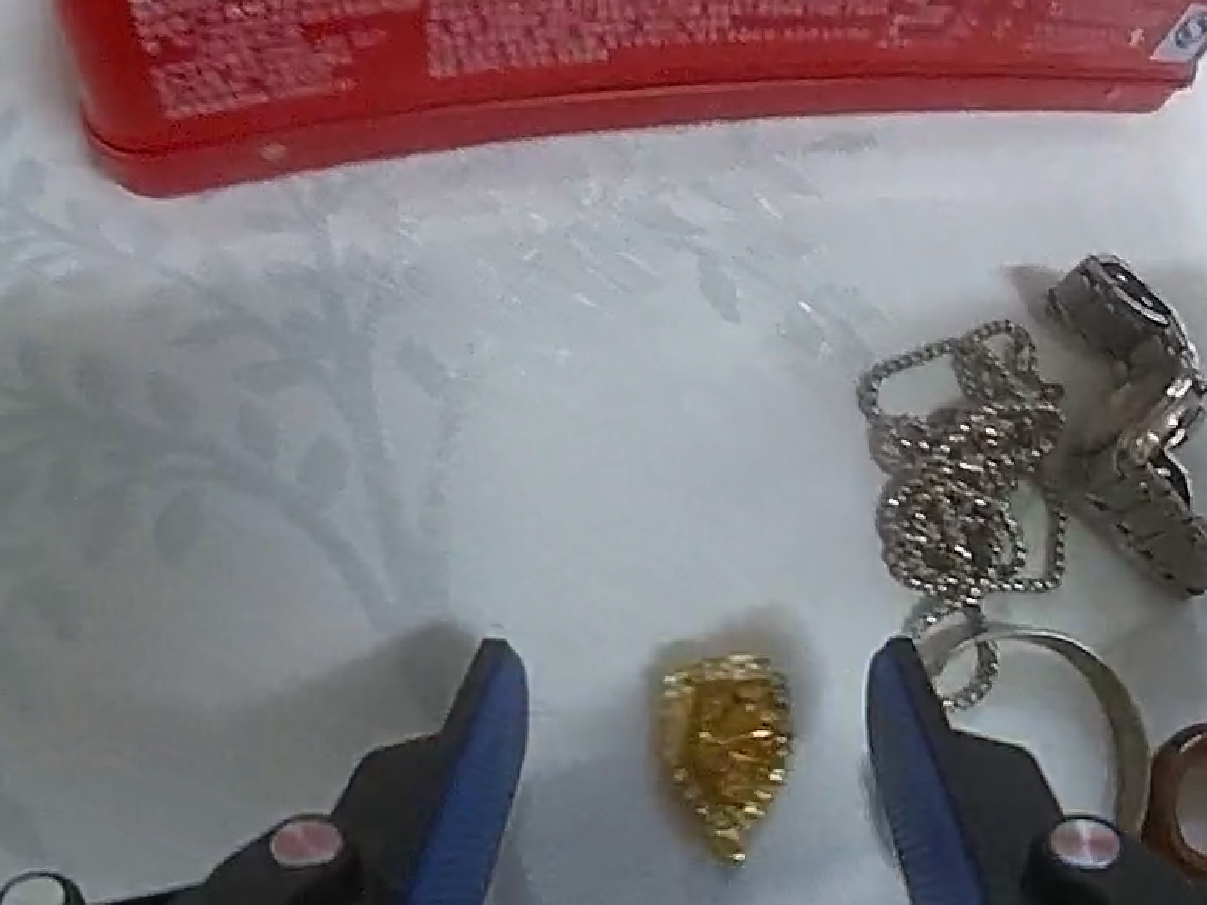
To widen the gap between the metal watch and the gold pendant by nudging only the gold pendant, which side of the gold pendant do you touch, left or right, in the camera's view?
A. right
B. left
A. right
Which direction, right or left as seen in the image, should the gold pendant be nudged to get it closer to the metal watch?
A. left
B. right
B. right
